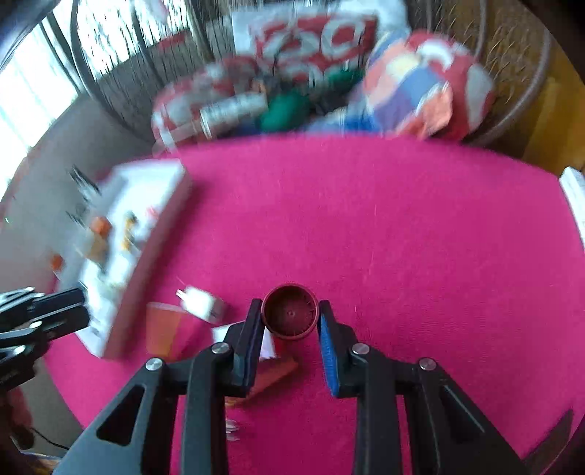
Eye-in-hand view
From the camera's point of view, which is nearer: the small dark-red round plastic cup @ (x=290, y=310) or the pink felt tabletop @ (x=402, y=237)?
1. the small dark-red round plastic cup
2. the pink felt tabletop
1. the small dark-red round plastic cup
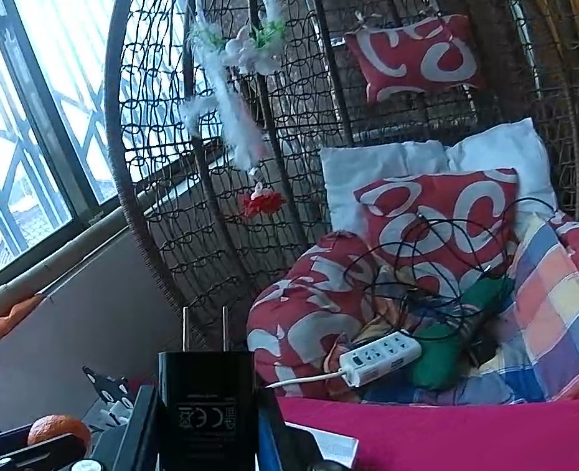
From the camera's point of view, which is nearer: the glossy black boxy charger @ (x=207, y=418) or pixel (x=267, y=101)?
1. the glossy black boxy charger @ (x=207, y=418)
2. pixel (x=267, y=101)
1. the glossy black boxy charger @ (x=207, y=418)
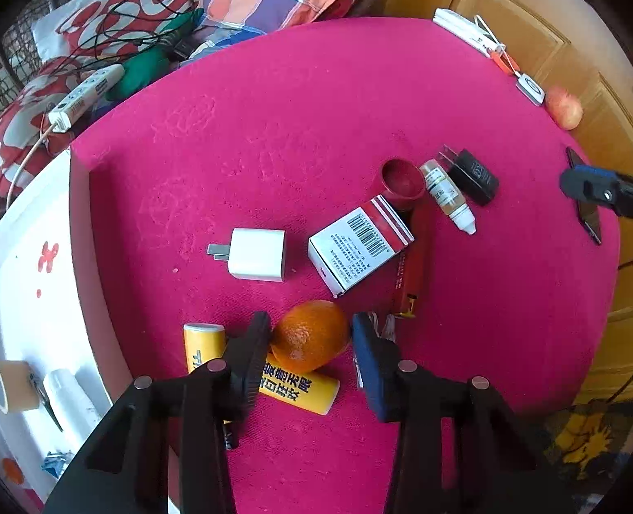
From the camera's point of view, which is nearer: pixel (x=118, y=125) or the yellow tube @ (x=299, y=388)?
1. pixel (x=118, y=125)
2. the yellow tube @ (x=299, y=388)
2. the yellow tube @ (x=299, y=388)
